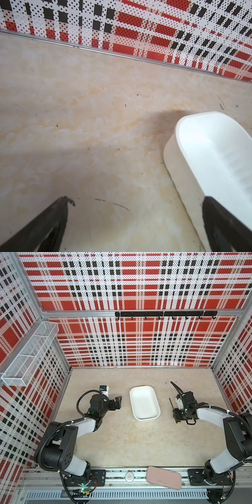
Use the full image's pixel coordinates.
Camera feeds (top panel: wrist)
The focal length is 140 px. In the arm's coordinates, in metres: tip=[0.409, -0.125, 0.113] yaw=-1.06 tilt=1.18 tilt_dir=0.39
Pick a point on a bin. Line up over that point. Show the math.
Bin: pixel (174, 170)
Spot straight below the gripper: (107, 227)
Gap right in the image ≈ 0.094 m
Gap up in the image ≈ 0.069 m
Image right, in the arm's axes = (cos(yaw), sin(yaw)) = (cos(-1.06), sin(-1.06)) = (0.489, -0.872)
Image up, in the arm's axes = (-sin(yaw), cos(yaw)) = (0.872, 0.489)
Move = gap right × image right + gap up × image up = 0.094 × (0.489, -0.872) + 0.069 × (0.872, 0.489) = (0.106, -0.048) m
Target = tip + move = (0.409, -0.125) + (0.106, -0.048) = (0.515, -0.173) m
Distance to move = √(0.106² + (-0.048)²) = 0.116 m
Lined up before the move (within 0.02 m)? 0.116 ≥ 0.02, so no
